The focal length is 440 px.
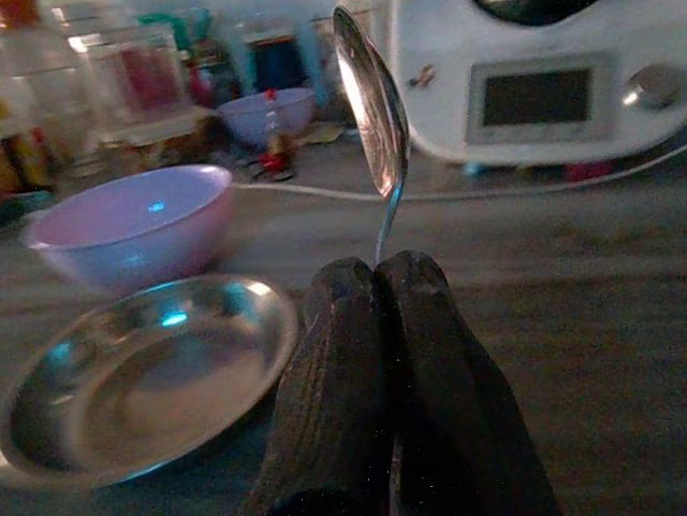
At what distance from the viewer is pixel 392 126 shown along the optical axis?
0.116 metres

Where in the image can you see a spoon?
(371, 101)

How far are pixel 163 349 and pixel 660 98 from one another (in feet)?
1.385

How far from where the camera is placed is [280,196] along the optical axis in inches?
18.45

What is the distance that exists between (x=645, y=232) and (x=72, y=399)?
37.5cm

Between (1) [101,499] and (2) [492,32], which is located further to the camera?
(2) [492,32]

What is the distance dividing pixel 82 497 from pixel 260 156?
47.6 cm

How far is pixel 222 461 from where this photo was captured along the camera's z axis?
0.641 ft

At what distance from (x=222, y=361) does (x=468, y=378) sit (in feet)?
0.686

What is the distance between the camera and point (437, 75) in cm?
41.3

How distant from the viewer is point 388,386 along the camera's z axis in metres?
0.064

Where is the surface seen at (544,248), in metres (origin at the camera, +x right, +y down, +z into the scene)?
(0.142, -0.003, 0.304)

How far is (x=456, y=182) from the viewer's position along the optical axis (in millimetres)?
439

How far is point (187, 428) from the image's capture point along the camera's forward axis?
0.211 meters

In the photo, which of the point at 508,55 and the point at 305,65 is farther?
the point at 305,65

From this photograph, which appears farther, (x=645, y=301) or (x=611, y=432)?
(x=645, y=301)

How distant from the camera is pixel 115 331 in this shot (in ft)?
0.857

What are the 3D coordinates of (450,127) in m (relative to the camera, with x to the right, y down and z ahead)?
(0.101, -0.119, 0.407)
